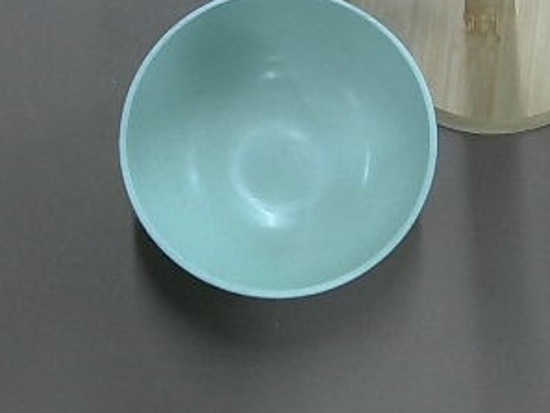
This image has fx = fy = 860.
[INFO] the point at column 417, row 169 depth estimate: 37 cm.
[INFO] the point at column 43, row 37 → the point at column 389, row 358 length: 23 cm.
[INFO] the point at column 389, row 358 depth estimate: 41 cm.
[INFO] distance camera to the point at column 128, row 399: 41 cm.
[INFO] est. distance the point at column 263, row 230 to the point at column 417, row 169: 8 cm.
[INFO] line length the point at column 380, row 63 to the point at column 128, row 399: 19 cm.
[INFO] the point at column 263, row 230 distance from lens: 40 cm.
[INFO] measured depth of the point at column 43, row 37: 43 cm.
